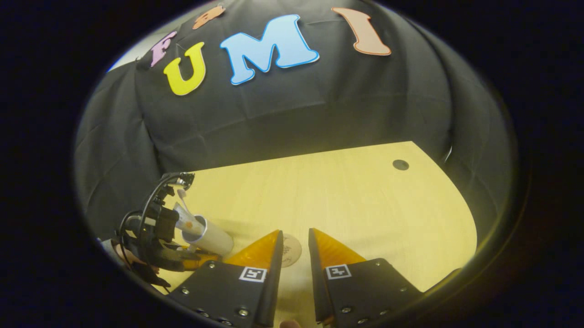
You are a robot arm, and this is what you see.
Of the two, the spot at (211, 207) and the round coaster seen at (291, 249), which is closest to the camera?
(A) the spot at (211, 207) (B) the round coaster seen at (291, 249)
B
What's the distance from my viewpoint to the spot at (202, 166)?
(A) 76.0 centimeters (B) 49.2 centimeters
A
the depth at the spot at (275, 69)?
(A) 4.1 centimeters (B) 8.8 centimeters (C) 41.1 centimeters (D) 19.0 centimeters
C
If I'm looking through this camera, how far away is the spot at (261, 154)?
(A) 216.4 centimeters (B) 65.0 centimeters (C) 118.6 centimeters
B
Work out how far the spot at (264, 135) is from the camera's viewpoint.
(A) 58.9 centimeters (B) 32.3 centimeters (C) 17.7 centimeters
A
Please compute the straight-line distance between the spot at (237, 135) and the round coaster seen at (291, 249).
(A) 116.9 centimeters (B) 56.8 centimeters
B
